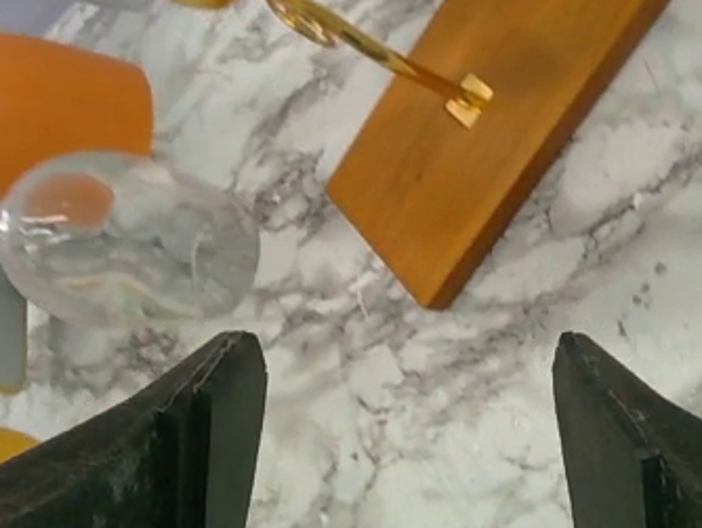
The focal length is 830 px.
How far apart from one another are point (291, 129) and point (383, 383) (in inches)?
8.06

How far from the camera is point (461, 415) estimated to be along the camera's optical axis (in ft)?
1.508

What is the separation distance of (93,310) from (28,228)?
0.040 meters

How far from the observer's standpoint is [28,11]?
0.901 meters

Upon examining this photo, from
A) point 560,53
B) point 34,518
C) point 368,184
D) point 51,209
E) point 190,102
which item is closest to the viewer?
point 34,518

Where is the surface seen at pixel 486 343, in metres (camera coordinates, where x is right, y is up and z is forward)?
(0.076, -0.044, 0.453)

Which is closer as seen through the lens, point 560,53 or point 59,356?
point 560,53

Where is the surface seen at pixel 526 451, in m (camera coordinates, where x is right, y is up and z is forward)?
(0.092, -0.098, 0.426)

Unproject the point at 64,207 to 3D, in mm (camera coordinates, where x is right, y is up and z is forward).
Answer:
(-101, 20, 304)

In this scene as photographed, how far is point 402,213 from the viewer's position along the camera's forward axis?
1.588 ft

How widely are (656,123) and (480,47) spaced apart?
0.371 ft

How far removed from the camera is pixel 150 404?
11.0cm

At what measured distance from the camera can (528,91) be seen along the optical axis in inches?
16.97

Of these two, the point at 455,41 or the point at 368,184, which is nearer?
the point at 455,41

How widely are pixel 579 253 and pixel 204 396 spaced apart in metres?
0.337

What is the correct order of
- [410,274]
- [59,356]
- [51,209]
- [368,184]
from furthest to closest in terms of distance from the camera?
[59,356] → [368,184] → [410,274] → [51,209]

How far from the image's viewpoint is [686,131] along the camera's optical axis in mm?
386

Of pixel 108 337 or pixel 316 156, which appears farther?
pixel 108 337

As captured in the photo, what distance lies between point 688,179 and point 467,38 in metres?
0.155

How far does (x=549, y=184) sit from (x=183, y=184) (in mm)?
206

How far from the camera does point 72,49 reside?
0.381m

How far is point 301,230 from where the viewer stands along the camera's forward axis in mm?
576

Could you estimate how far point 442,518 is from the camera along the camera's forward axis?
45.9cm
